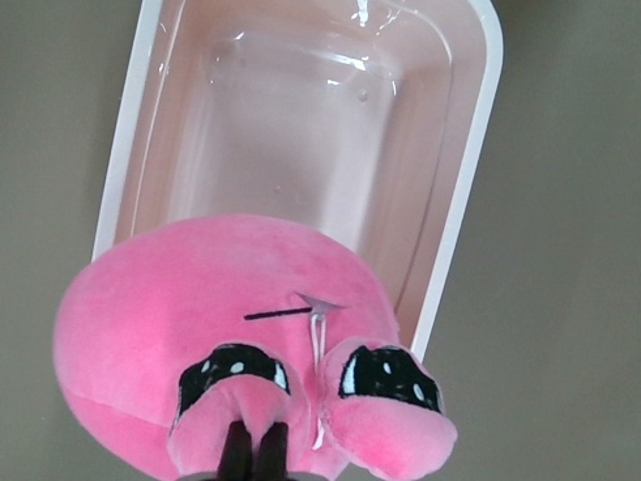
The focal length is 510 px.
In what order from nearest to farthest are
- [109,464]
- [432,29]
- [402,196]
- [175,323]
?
[175,323] < [432,29] < [402,196] < [109,464]

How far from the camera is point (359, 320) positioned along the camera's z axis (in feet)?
0.67

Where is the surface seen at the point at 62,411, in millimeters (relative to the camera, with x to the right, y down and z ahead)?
(-246, 162, 458)

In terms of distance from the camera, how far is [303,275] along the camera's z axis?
0.21 metres

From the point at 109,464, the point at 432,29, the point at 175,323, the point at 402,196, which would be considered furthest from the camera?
the point at 109,464

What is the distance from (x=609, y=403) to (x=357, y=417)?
1.634 feet

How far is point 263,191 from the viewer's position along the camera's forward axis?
1.531ft

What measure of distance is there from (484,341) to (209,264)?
0.38m

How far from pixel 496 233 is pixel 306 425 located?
39.0 centimetres

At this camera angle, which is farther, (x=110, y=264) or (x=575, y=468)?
(x=575, y=468)

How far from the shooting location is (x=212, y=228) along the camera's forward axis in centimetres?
22.8

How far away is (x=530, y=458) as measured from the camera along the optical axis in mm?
541

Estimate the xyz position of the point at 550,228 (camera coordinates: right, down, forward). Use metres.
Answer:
(0.227, -0.012, 0.514)

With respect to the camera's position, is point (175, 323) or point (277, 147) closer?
point (175, 323)

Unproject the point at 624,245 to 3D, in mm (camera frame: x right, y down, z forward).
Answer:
(309, 5, 529)

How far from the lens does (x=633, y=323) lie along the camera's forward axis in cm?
54.1

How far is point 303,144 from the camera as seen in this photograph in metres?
0.47

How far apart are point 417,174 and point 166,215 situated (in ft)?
0.72

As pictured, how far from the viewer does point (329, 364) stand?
0.18 meters

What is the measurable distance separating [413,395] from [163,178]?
31.9 centimetres

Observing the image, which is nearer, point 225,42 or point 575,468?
point 225,42

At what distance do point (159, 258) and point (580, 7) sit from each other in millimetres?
473

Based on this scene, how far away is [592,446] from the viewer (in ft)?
1.81
